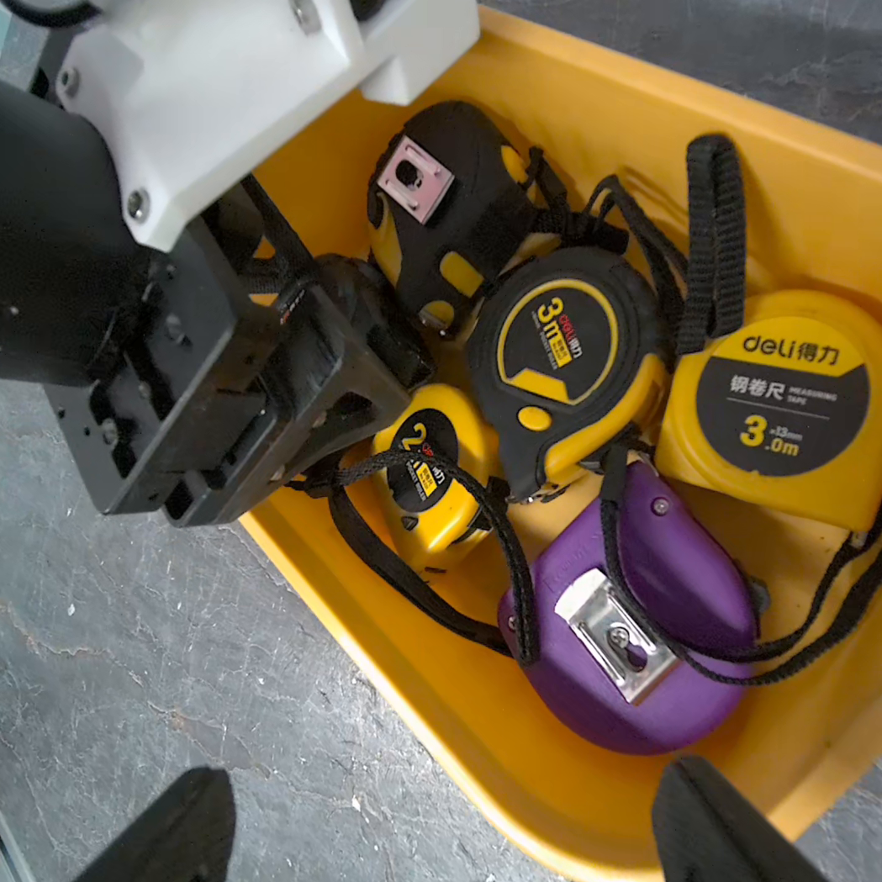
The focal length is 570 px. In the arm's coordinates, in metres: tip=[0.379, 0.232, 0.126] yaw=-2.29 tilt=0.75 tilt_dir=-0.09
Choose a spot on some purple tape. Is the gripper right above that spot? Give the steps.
Purple tape: pixel (633, 628)
Where the gripper would land: (581, 704)
Error right in the image: about 0.016 m
Error up in the image: about 0.022 m
Image right, in the arm's axes = (cos(yaw), sin(yaw)) = (cos(-2.29), sin(-2.29)) = (-0.659, -0.752)
Image up, in the arm's axes = (-sin(yaw), cos(yaw)) = (0.752, -0.659)
Move = error right * image right + error up * image up = 0.016 * (-0.659, -0.752) + 0.022 * (0.752, -0.659) = (0.006, -0.027) m
Goal = tip + move = (0.379, 0.232) + (0.006, -0.027) = (0.385, 0.205) m
Distance to move = sqrt(0.006^2 + (-0.027)^2) = 0.028 m
Lined up (within 0.02 m)? 0.028 >= 0.02, so no
